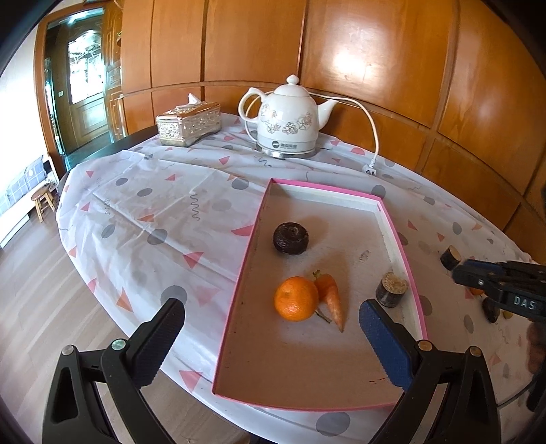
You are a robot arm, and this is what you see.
Question: Is `depth(the dark round fruit at (290,238)) - depth(the white floral kettle)` positive or negative?
Answer: Negative.

Question: For the white floral kettle and the dark round fruit at (290,238) to be equally far from the camera by moving only the dark round fruit at (290,238), should the dark round fruit at (290,238) go toward the camera or away from the camera?
Answer: Away from the camera.

